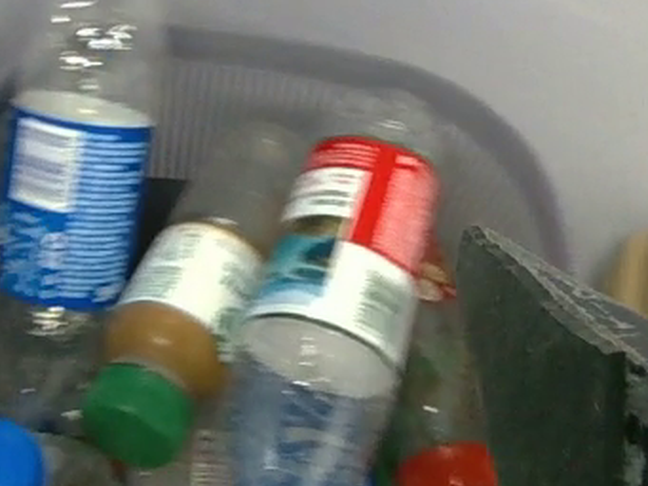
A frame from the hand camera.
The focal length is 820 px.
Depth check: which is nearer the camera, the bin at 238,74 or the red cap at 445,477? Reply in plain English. Between the bin at 238,74 and the red cap at 445,477, the one that comes first in depth is the red cap.
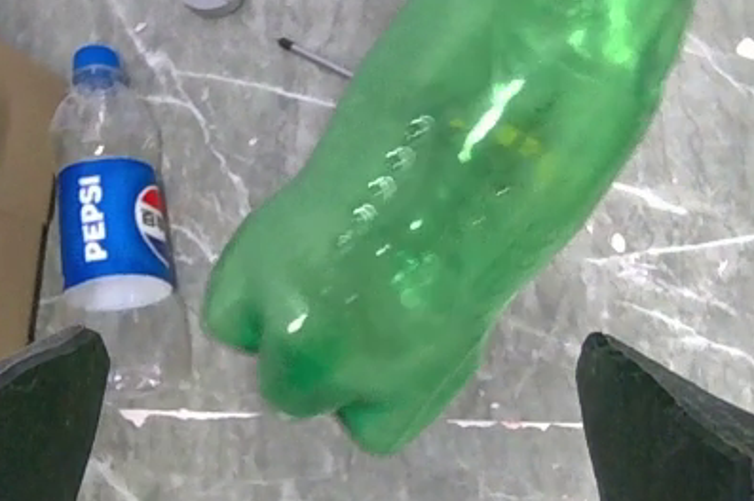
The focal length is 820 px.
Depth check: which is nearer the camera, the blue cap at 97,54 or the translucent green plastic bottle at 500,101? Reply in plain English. Between the blue cap at 97,54 and the translucent green plastic bottle at 500,101, the one that comes first in depth is the translucent green plastic bottle.
